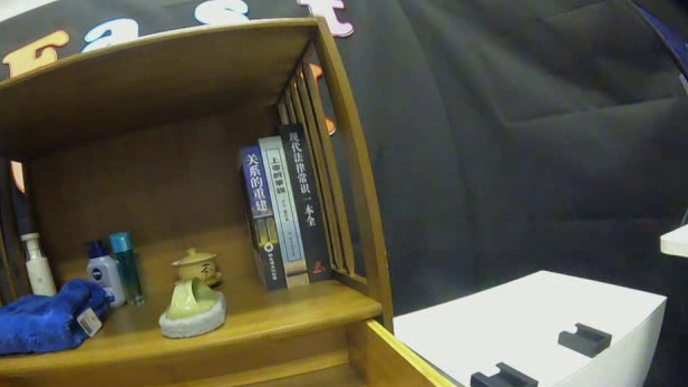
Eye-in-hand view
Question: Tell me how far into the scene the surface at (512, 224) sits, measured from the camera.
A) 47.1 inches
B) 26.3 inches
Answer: A)

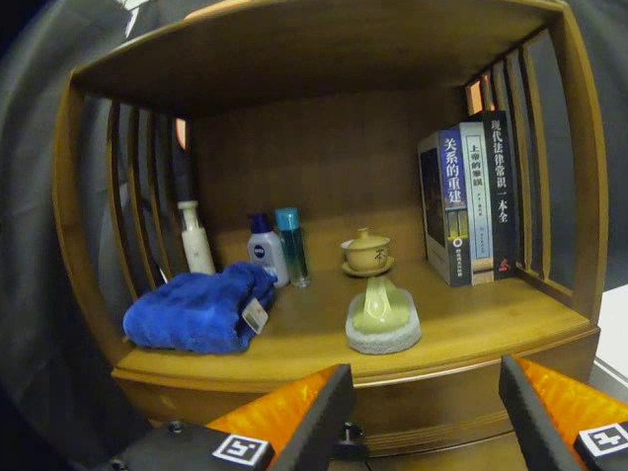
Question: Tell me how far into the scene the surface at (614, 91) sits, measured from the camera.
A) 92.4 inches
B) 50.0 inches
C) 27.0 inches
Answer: C)

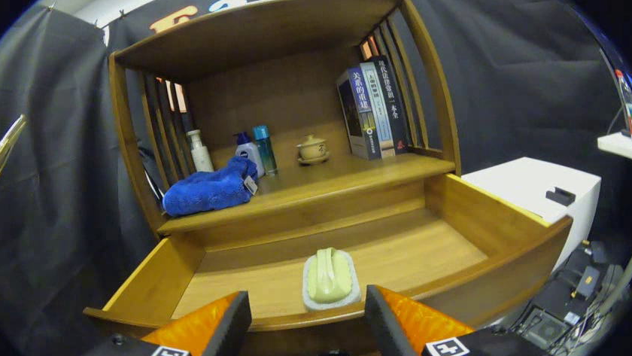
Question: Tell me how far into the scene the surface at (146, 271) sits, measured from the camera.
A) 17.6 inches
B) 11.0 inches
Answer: B)

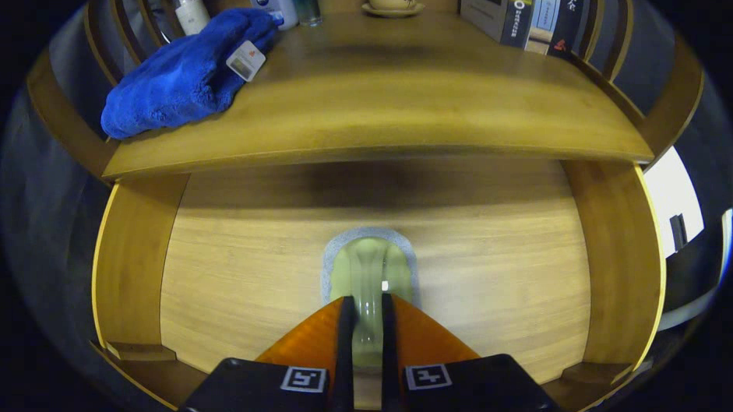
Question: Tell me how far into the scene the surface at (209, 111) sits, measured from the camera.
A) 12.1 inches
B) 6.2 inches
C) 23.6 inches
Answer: B)

